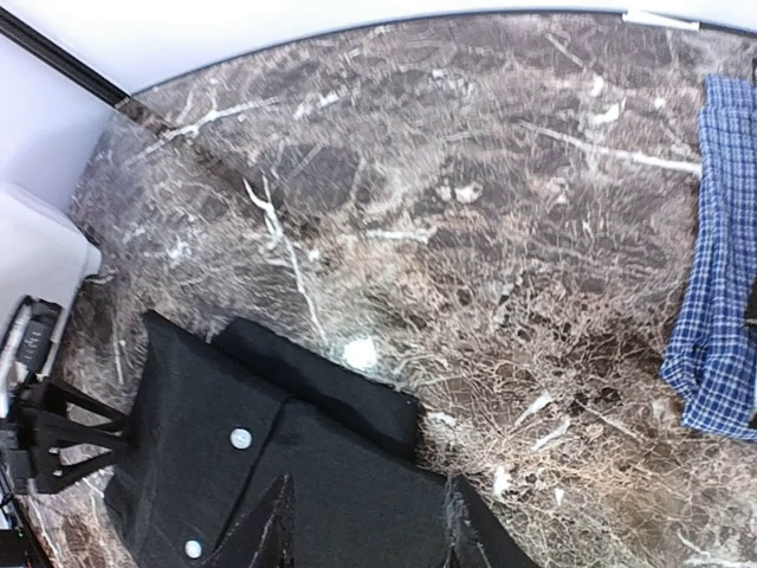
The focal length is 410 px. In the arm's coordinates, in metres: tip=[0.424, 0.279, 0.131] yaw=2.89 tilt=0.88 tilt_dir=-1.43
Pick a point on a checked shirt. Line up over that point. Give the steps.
Checked shirt: pixel (719, 296)
Going straight down, the gripper lands at: (465, 454)
Gap right in the picture ≈ 0.135 m
Gap up in the picture ≈ 0.058 m
Picture right, in the arm's axes = (cos(yaw), sin(yaw)) = (cos(2.89), sin(2.89)) = (-0.969, 0.249)
Picture up, in the arm's axes = (-sin(yaw), cos(yaw)) = (-0.249, -0.969)
Move = gap right × picture right + gap up × picture up = 0.135 × (-0.969, 0.249) + 0.058 × (-0.249, -0.969) = (-0.145, -0.023) m
Goal = tip + move = (0.424, 0.279) + (-0.145, -0.023) = (0.279, 0.256) m
Distance to move = √((-0.145)² + (-0.023)²) = 0.147 m
Already lined up (within 0.02 m)? 0.147 ≥ 0.02, so no
